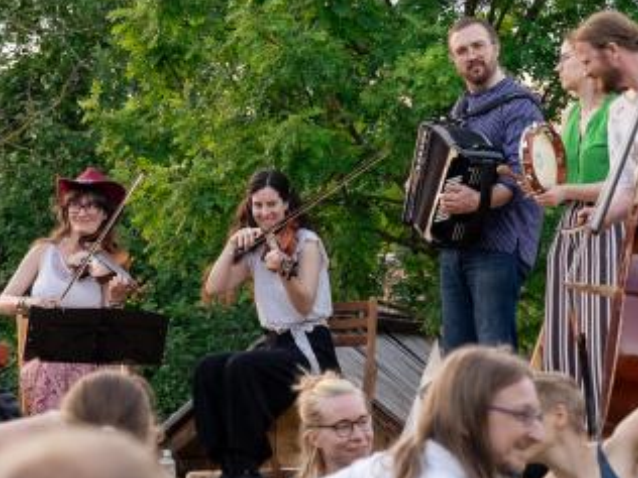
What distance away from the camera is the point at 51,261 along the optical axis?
38.1 ft

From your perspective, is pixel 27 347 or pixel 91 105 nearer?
pixel 27 347

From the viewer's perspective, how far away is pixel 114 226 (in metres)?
11.7

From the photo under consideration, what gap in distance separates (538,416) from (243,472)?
4949mm

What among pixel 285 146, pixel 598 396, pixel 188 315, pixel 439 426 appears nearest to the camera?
pixel 439 426

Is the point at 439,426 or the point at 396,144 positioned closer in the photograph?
the point at 439,426

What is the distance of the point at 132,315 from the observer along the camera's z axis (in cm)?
1099

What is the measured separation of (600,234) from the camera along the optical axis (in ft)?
30.4

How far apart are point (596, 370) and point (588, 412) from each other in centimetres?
24

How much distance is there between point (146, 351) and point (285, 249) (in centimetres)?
78

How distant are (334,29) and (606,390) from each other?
39.2ft

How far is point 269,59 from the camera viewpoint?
20301mm

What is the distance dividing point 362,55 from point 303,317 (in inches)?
404

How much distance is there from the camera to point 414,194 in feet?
33.8

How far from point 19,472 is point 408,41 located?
18247 mm

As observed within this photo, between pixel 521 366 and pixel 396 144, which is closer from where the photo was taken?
pixel 521 366

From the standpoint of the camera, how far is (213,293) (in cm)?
1130

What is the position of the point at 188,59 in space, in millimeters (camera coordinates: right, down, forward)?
(-1176, -1624, 22235)

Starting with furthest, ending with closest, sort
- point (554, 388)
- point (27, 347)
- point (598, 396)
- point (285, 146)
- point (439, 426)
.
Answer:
point (285, 146), point (27, 347), point (598, 396), point (554, 388), point (439, 426)

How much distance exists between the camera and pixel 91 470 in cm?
225

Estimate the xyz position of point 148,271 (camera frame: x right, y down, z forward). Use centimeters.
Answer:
(-200, 38, 2893)

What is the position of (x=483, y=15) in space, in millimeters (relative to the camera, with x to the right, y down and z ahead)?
(1450, -1976, 21804)

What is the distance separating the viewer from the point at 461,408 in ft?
18.8
